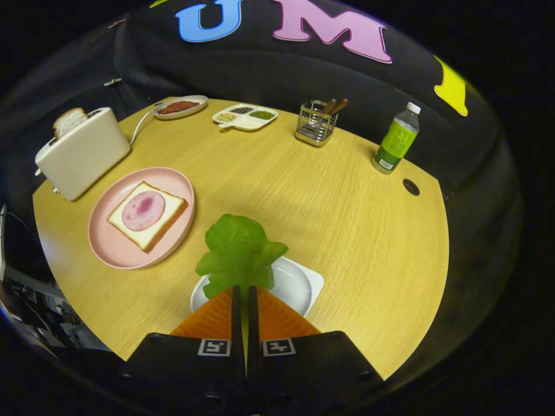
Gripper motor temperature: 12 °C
Next: point (x=140, y=133) or point (x=125, y=316), which is closer to the camera? Point (x=125, y=316).
How far into the scene is point (x=349, y=270), counting from the camera? I'd estimate 9.7 in.
Not the pixel distance, the real one: how far is point (x=284, y=311) from the round wooden table at (x=335, y=208)? I get 9.6 in.
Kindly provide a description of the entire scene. A light wooden table with a curved edge holds a white toaster with bread in it, a pink plate with a topped slice of bread, several pale dishes, a wire basket and a green-labelled bottle. A gripper with orange parts reaches in from the bottom with a leafy green item at its tips. Dark material surrounds the table, with large colourful letters attached at the top.
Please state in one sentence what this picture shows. The picture shows a gripper above a wooden table set with food items, including a slice of bread with a pink round topping, a toaster and several dishes.
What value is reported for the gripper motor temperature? The reported gripper motor temperature is 12 °C.
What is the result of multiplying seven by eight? Fifty-six
Depth to point (x=293, y=251), please. Its depth is about 10.3 in.
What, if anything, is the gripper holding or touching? A green lettuce leaf
